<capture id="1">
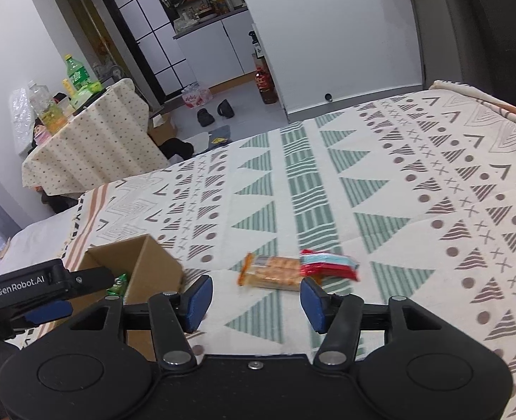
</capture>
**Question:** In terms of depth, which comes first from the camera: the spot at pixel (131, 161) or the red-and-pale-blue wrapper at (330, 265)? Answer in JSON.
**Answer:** {"answer": "red-and-pale-blue wrapper at (330, 265)"}

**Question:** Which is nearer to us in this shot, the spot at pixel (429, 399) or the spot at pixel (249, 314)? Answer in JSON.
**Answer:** {"answer": "spot at pixel (429, 399)"}

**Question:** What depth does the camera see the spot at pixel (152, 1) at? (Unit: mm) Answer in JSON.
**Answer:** {"answer_mm": 2162}

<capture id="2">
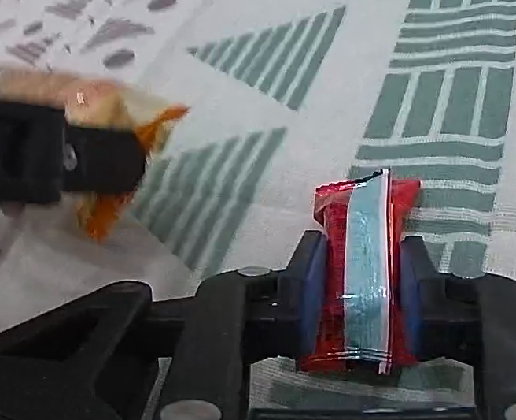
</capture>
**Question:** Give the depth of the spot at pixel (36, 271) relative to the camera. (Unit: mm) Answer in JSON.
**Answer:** {"answer_mm": 218}

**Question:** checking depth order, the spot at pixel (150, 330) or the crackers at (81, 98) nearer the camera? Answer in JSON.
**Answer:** {"answer": "spot at pixel (150, 330)"}

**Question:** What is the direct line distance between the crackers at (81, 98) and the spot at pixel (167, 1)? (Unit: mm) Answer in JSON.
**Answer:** {"answer_mm": 169}

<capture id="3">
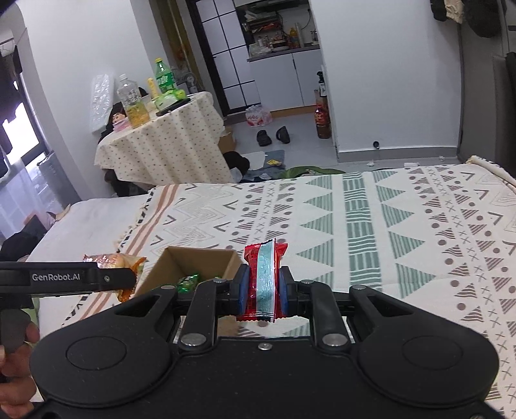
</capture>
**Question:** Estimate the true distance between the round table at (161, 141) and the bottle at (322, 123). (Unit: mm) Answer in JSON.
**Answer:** {"answer_mm": 1394}

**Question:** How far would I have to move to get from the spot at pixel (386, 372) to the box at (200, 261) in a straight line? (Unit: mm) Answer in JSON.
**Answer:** {"answer_mm": 397}

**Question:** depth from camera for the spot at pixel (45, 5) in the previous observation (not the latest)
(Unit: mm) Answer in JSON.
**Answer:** {"answer_mm": 394}

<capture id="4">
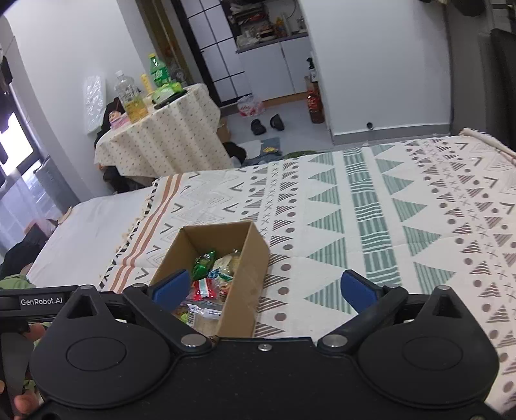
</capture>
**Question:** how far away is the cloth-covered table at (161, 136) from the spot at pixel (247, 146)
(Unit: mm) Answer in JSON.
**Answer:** {"answer_mm": 1187}

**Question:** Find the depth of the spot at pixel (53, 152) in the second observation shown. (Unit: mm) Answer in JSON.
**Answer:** {"answer_mm": 101}

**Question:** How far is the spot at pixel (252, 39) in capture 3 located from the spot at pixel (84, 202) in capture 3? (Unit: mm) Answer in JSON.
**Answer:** {"answer_mm": 2707}

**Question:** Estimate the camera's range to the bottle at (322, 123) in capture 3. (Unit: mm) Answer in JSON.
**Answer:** {"answer_mm": 1830}

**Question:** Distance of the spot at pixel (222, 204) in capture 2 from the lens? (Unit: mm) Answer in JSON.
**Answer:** {"answer_mm": 214}

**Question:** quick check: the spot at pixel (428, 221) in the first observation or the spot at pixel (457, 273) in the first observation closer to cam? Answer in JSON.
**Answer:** {"answer": "spot at pixel (457, 273) in the first observation"}

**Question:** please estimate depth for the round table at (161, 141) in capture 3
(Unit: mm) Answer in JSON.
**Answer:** {"answer_mm": 830}

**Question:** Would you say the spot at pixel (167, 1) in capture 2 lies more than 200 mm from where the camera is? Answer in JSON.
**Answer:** {"answer": true}

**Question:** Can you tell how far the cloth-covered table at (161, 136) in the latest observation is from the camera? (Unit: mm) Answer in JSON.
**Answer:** {"answer_mm": 838}

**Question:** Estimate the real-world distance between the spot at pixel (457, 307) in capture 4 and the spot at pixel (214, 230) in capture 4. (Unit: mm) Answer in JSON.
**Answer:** {"answer_mm": 391}

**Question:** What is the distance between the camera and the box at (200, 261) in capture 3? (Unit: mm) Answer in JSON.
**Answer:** {"answer_mm": 408}

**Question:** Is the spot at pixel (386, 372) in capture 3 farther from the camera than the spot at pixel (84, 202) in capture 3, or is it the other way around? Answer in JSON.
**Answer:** {"answer": "spot at pixel (84, 202) in capture 3"}

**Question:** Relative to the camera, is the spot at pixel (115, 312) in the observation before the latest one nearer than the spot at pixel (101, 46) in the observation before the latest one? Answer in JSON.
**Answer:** {"answer": true}

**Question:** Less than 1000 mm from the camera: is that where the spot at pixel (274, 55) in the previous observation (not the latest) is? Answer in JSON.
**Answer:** {"answer": false}

